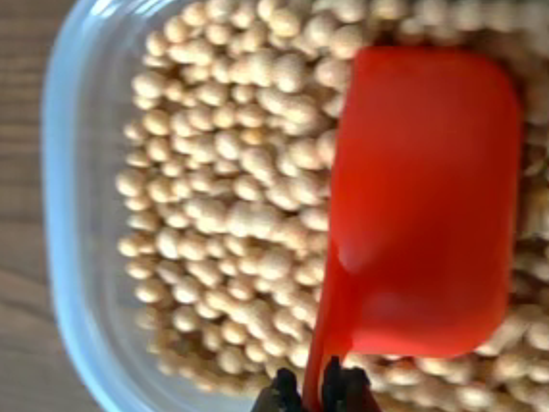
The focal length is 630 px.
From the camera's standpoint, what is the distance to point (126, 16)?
0.422 ft

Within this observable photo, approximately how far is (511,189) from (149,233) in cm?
8.4

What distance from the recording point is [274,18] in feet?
0.42

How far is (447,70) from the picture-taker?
112 millimetres

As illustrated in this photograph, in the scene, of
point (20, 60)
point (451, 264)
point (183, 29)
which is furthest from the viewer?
point (20, 60)

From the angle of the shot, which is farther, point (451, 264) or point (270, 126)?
point (270, 126)

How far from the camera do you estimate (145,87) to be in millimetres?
140

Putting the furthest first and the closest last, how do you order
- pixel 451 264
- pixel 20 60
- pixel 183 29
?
pixel 20 60 > pixel 183 29 > pixel 451 264

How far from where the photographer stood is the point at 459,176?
10.8cm

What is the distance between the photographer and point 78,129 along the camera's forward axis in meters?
0.14

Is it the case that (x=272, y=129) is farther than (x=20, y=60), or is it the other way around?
(x=20, y=60)

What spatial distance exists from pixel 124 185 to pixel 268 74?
0.04 m

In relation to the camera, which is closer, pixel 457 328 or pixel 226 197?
pixel 457 328

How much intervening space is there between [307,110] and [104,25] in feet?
0.15

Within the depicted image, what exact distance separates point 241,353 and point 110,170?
5.3 centimetres

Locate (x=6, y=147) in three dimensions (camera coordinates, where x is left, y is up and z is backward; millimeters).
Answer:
(101, 22, -239)

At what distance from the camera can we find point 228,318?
0.495ft

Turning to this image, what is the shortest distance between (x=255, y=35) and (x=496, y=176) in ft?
0.19

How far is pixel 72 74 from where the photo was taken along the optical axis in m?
0.13

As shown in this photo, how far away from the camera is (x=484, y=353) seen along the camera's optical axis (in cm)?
13.0

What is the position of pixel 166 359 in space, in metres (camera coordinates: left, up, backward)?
(0.026, -0.037, -0.153)

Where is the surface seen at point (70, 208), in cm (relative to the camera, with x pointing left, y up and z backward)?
(4.6, -0.1, -14.3)

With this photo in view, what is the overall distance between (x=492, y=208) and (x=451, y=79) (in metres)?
0.02
